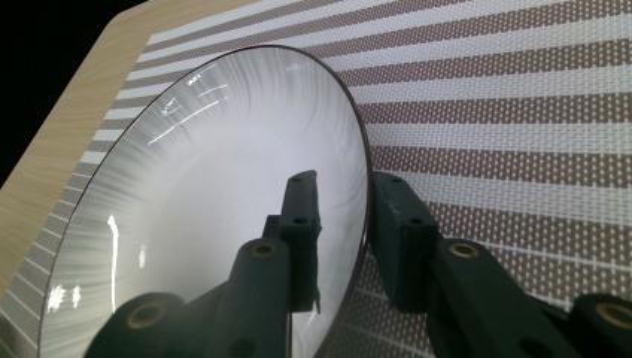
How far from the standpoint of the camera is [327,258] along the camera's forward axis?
108 mm

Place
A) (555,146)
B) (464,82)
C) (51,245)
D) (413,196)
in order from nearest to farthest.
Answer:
(413,196), (555,146), (464,82), (51,245)

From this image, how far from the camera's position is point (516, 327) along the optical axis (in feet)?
0.163

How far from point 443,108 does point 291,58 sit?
69 millimetres

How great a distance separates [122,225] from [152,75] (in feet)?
0.537

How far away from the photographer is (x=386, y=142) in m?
0.141

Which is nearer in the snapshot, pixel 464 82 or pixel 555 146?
pixel 555 146

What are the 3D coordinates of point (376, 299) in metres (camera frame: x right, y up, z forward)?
(0.022, -0.043, 0.114)

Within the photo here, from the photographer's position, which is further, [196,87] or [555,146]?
[196,87]

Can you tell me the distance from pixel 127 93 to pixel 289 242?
0.304 m

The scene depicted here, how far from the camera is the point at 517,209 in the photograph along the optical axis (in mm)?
105

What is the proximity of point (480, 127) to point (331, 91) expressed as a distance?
2.34 inches

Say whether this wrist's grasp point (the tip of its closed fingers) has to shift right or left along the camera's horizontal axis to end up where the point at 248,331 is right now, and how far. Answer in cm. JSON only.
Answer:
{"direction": "left", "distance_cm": 1.9}

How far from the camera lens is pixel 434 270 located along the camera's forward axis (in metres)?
0.070

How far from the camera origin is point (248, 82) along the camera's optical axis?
174 millimetres

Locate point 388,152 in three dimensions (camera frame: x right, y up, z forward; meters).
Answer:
(0.031, 0.011, 0.138)

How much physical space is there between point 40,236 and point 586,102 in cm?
36.6

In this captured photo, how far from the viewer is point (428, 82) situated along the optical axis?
14.4 cm

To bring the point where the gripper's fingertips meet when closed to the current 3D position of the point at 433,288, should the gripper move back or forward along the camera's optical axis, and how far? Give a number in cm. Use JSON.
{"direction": "back", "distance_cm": 4.0}

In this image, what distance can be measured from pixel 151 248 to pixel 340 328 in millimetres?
125

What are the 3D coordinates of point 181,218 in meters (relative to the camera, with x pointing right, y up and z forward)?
(-0.075, -0.023, 0.180)

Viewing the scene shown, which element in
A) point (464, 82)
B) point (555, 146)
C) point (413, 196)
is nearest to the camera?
point (413, 196)

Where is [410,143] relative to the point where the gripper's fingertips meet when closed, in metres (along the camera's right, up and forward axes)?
(0.031, 0.021, 0.023)

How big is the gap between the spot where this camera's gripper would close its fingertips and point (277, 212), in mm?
42

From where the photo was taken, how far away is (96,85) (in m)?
0.357

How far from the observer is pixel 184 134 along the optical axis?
0.195m

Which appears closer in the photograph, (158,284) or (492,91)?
(492,91)
